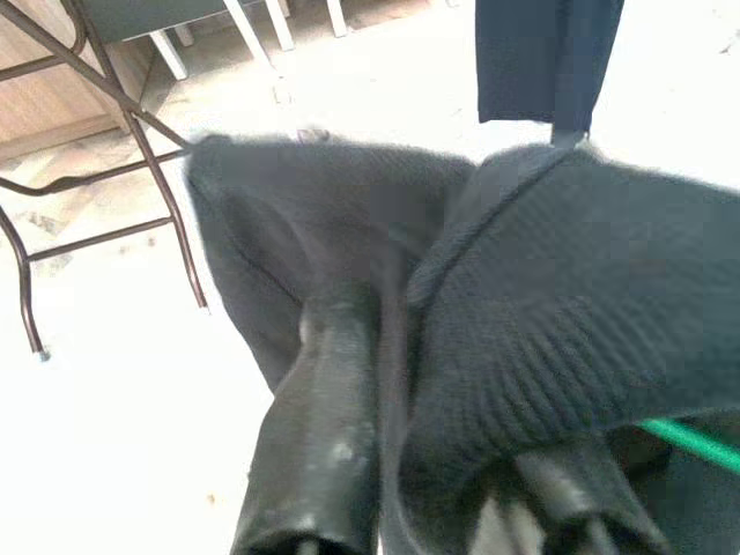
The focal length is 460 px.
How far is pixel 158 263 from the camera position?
1.074 meters

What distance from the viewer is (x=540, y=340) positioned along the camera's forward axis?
0.207 feet

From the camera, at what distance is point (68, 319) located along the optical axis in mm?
1027

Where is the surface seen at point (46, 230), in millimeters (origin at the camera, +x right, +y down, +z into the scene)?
(-861, -130, 1212)

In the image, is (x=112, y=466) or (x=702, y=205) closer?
(x=702, y=205)

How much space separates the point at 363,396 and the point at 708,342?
4.5 centimetres

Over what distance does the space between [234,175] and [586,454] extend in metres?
0.086

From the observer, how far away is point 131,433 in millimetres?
848

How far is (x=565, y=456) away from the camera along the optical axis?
6.1 cm

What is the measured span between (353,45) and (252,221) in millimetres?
1536

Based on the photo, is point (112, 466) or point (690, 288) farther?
point (112, 466)

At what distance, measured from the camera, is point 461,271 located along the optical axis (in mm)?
70

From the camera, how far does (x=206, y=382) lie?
0.878 m

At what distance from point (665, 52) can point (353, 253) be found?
4.623 feet

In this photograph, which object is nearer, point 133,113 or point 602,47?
point 602,47

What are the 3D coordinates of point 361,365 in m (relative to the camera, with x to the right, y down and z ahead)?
(-0.001, 0.012, 0.066)

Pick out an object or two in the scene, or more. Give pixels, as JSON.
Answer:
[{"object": "cloth", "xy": [533, 335]}]

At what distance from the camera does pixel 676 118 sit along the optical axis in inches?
40.21
